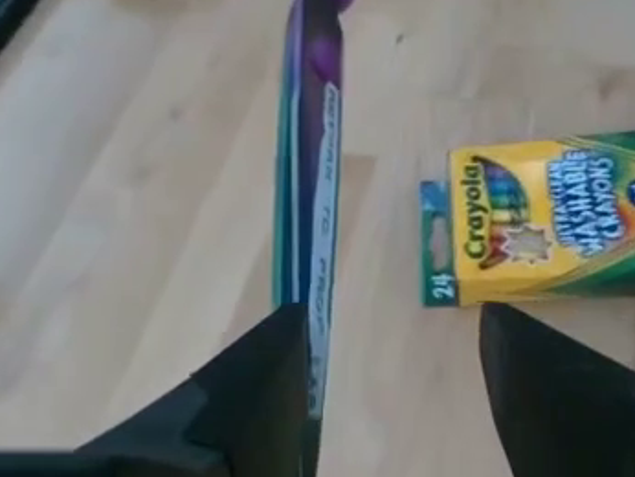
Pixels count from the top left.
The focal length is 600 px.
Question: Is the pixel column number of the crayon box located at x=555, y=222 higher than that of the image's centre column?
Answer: yes

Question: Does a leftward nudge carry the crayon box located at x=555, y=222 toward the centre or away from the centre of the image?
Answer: toward the centre

